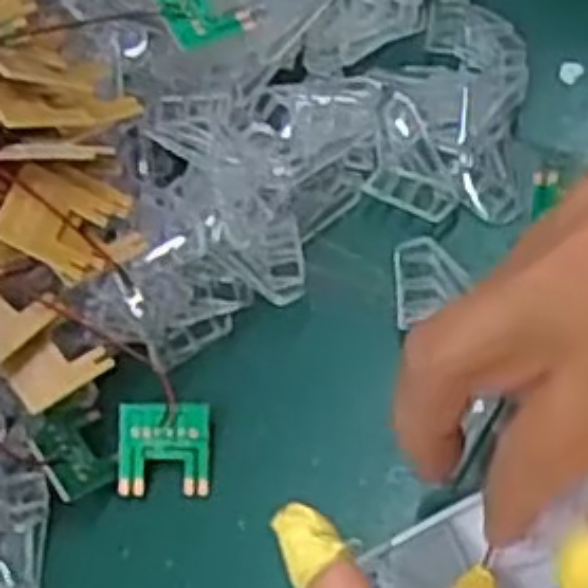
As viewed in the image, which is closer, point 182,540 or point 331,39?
point 182,540

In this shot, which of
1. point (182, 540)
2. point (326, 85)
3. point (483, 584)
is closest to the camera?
point (483, 584)

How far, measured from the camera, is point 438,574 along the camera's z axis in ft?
1.07

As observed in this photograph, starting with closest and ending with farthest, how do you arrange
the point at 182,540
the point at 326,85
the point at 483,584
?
the point at 483,584
the point at 182,540
the point at 326,85

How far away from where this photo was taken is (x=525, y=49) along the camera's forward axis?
1.255 ft

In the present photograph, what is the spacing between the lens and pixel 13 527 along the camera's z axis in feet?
1.14

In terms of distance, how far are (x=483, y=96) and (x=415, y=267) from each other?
0.06 m

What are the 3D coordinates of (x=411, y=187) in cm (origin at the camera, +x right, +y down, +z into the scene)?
(3.5, -3.2, 37.4)

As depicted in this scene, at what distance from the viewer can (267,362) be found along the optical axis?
365 millimetres

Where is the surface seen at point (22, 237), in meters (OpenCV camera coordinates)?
(-0.069, -0.014, 0.329)

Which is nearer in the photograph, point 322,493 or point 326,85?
point 322,493

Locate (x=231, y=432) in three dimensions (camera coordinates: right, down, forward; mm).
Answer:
(-18, 39, 359)

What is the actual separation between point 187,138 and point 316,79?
0.161 ft

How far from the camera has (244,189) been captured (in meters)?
0.36

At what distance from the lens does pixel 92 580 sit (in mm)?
350

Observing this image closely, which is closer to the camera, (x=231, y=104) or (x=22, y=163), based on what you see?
(x=22, y=163)

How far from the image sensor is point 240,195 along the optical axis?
1.170 feet

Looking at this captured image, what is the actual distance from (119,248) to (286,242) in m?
0.05

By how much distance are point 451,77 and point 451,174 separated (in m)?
0.03

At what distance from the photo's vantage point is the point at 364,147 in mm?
379

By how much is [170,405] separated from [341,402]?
4.8cm

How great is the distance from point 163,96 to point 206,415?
0.327 ft

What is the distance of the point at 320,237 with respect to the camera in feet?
1.25
